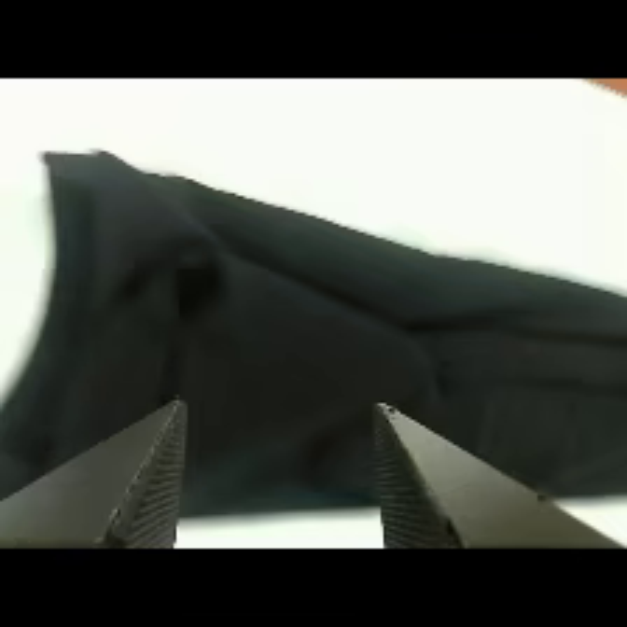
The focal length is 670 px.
distance to the spot at column 236, row 508 minus distance to the spot at column 71, row 354 (millimeters): 61
the spot at column 524, row 292 depth value (millimeters): 461
depth of the spot at column 569, row 160 (millimeters): 502
the spot at column 468, row 208 depth from viewpoint (millimeters): 454
camera depth of the spot at column 435, row 303 (millimeters): 421
the spot at column 60, row 130 observed depth (millimeters): 319
